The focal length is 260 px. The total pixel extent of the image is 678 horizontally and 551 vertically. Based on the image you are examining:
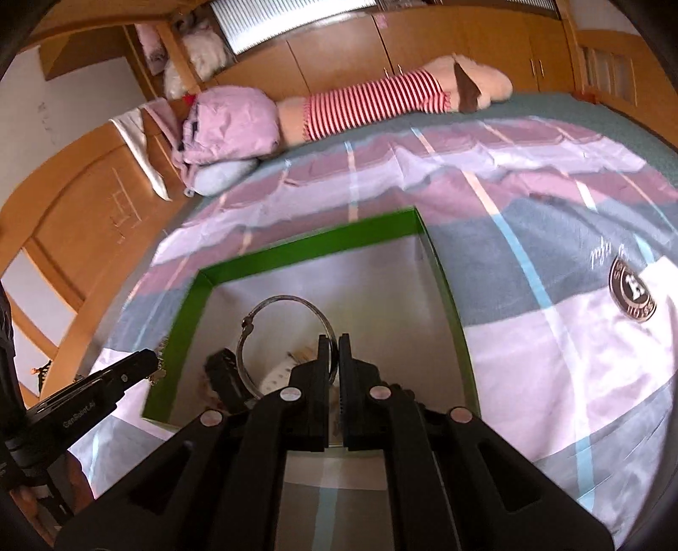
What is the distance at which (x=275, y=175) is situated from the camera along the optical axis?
2.326 feet

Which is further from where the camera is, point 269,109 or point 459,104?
point 269,109

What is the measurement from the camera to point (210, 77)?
86.5cm

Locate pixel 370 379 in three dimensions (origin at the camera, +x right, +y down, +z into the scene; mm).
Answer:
(13, 37, 90)

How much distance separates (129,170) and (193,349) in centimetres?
70.9

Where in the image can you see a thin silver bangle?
[271,307]

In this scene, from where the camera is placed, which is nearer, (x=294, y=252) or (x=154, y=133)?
(x=294, y=252)

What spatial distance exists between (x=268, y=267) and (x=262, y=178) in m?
0.530

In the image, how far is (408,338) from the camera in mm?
229

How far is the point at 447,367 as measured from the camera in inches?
7.71

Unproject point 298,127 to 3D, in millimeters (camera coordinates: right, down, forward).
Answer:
(-130, -537, 825)

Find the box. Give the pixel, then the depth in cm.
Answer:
[297,250], 28.6 cm

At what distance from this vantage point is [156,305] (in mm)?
443

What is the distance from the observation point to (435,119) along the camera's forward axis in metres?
0.673

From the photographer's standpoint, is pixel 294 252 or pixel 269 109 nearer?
pixel 294 252

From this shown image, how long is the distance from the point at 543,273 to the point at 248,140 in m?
0.824

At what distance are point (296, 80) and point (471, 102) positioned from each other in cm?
74.1

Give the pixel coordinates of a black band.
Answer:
(225,373)

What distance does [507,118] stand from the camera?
1.752 ft

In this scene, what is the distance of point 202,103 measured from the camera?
695 millimetres
